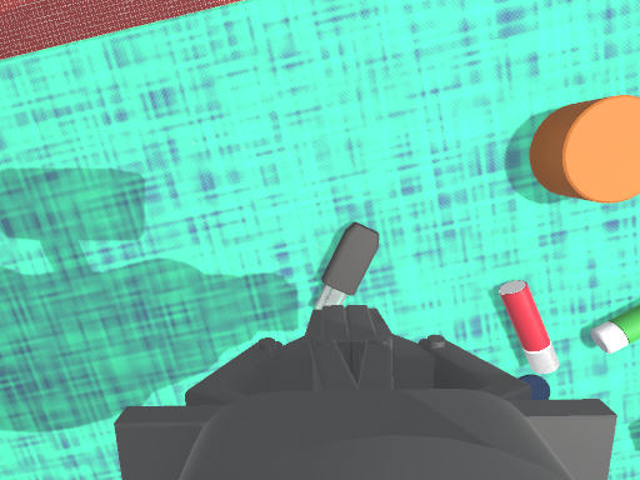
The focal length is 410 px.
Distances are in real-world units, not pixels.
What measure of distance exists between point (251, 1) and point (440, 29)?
0.292ft

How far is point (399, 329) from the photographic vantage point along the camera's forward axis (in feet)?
0.734

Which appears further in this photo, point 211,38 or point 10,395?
point 10,395

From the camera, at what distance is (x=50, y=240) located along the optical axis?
214 mm

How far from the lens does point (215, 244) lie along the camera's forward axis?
0.214m

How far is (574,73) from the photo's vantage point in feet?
0.640

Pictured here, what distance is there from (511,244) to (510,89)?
7.7cm

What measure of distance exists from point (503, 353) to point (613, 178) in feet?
0.348

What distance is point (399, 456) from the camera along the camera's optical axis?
0.038 m

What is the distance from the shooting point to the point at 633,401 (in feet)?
0.764

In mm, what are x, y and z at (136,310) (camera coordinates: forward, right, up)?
(222, -100, -39)

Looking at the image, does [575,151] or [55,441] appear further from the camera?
[55,441]

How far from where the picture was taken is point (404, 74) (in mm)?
195

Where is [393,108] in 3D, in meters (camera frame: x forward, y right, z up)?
(0.199, 0.036, 0.064)

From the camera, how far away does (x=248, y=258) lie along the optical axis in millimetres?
215

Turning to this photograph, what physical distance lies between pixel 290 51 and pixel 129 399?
209 millimetres

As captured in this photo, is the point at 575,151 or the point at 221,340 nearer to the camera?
the point at 575,151

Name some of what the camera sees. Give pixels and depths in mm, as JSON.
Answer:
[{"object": "battery", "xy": [529, 326], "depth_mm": 208}, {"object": "cylinder", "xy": [590, 150], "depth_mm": 173}, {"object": "plug", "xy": [348, 264], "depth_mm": 204}]
